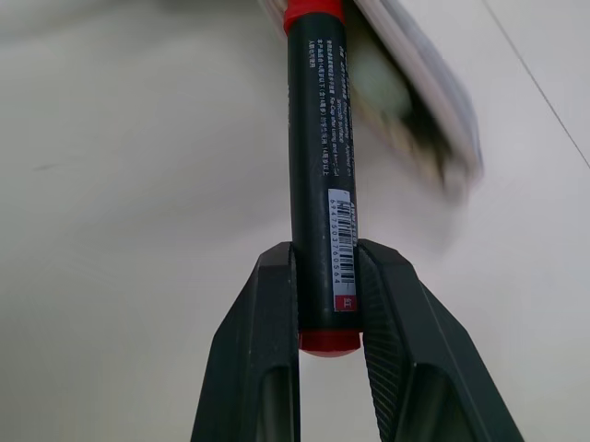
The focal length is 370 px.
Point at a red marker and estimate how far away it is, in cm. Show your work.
Position in the image: (315, 194)
Edges: (290, 178), (354, 175)
Apparent size = √((354 - 290)² + (178 - 175)²) = 64 px
Actual size ≈ 1.7 cm
Distance = focal length × actual size / apparent size = 370 × 1.7 / 64 = 9.8 cm
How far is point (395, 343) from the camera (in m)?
0.062
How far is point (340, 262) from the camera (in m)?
0.087
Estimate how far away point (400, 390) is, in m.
0.061
